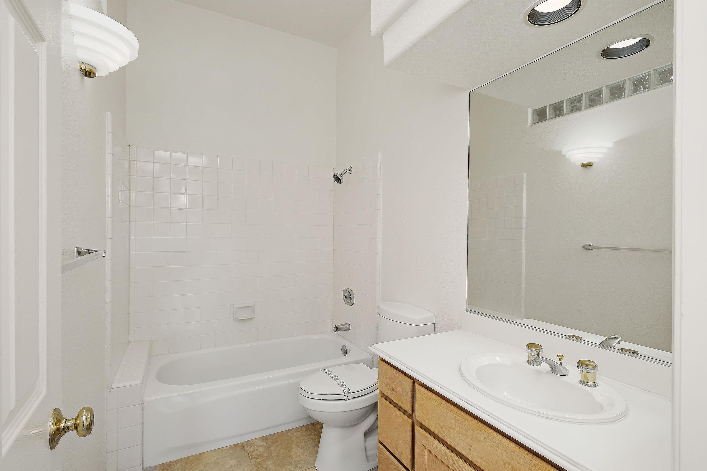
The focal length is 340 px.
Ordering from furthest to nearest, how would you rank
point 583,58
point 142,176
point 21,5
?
point 142,176 → point 583,58 → point 21,5

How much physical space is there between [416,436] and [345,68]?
274 cm

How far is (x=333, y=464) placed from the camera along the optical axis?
5.75ft

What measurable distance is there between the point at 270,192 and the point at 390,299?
130cm

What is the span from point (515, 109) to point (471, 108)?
26 cm

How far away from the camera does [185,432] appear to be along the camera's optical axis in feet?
6.14

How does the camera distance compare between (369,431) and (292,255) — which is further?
(292,255)

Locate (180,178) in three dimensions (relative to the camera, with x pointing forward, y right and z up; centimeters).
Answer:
(246, -124, 41)

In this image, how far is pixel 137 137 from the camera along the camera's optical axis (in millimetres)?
2344

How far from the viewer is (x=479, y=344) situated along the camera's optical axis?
4.66 ft

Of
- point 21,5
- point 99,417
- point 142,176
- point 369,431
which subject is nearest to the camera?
point 21,5

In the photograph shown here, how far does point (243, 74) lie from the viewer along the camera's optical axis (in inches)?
106

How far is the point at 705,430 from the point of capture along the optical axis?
474 millimetres

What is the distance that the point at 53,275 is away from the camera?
0.59 m

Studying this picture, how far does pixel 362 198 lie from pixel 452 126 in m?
0.97

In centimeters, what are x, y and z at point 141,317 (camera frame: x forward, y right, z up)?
(235, -145, -56)

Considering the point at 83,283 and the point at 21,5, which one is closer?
the point at 21,5

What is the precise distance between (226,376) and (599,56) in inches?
109

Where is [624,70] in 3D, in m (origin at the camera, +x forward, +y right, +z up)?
(1.06, 0.84, 0.51)

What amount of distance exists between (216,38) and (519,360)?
9.43 feet

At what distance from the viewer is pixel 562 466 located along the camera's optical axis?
27.7 inches

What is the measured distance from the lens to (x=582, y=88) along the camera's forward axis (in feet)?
3.84

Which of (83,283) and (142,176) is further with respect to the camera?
(142,176)
